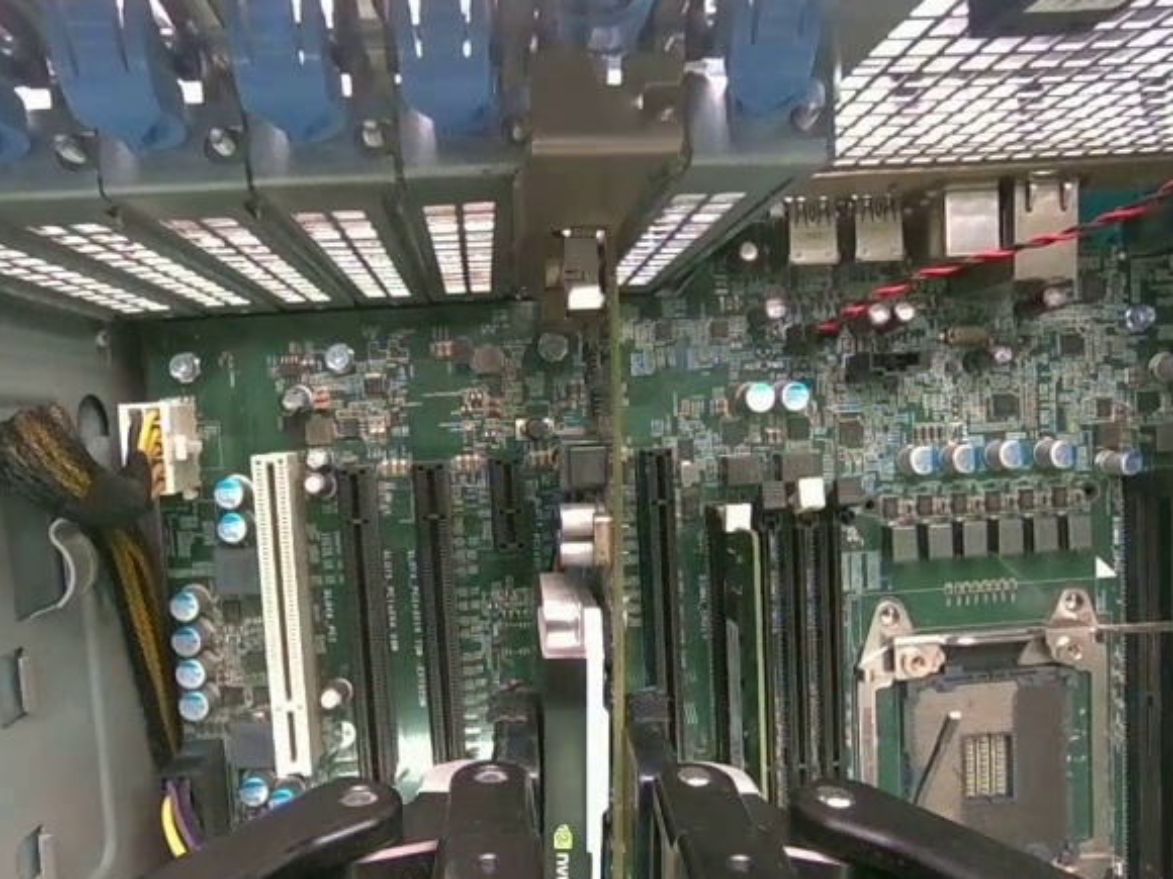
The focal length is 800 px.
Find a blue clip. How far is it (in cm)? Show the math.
Pixel: (441, 39)
Edge pixels: (400, 61), (492, 54)
Apparent size = √((492 − 400)² + (61 − 54)²) = 92 px
True size ≈ 1.2 cm
Depth = focal length × true size / apparent size = 800 × 1.2 / 92 = 10.4 cm
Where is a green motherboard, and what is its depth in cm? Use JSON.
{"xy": [411, 386], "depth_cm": 22.0}
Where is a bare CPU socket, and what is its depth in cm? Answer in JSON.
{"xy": [985, 736], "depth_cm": 23.2}
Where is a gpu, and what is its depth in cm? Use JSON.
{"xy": [573, 645], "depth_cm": 14.2}
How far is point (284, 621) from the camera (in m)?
0.212
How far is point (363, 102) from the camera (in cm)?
10.7
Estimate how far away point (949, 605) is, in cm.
23.0
